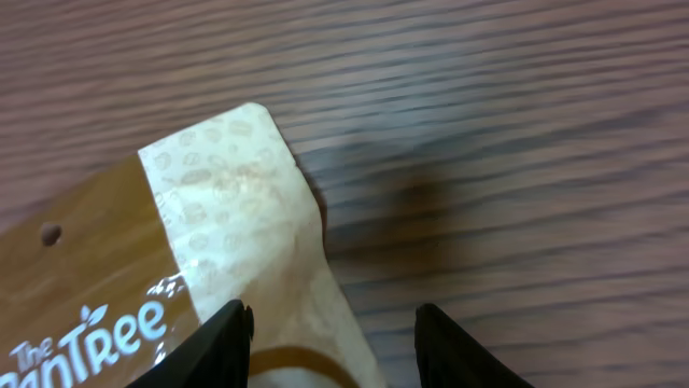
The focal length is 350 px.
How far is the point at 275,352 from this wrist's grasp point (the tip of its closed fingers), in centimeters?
2.4

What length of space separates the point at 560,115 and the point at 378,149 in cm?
5.8

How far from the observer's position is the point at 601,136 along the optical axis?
0.357 ft

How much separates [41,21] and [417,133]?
0.472ft

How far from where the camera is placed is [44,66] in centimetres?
12.9

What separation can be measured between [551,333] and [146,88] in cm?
16.3

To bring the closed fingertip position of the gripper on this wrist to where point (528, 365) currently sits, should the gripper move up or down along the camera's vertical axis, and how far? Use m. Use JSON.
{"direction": "down", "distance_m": 0.023}

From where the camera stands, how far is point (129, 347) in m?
0.09

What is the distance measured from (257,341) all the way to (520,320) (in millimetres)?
85

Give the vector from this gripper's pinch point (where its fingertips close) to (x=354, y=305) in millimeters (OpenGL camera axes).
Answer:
(5, -4, -26)

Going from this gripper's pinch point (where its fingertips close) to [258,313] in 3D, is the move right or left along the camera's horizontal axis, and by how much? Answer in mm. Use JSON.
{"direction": "left", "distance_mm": 24}

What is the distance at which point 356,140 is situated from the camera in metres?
0.12

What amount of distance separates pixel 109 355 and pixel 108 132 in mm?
78

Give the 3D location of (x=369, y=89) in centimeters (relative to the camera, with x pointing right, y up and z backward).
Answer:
(1.0, 3.4, -11.6)

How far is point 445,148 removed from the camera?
0.11 meters

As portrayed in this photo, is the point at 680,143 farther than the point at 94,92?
No

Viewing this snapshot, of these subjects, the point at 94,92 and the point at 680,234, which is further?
the point at 94,92

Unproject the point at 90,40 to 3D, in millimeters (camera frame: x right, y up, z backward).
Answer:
(-92, 56, -127)

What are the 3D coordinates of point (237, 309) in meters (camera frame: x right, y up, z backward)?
(-0.025, -0.029, -0.085)

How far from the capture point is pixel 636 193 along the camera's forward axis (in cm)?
10.8

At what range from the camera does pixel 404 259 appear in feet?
0.39

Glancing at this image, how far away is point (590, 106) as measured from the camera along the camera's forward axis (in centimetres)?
10.9

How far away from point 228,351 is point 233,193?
45 millimetres

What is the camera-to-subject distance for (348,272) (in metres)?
0.12
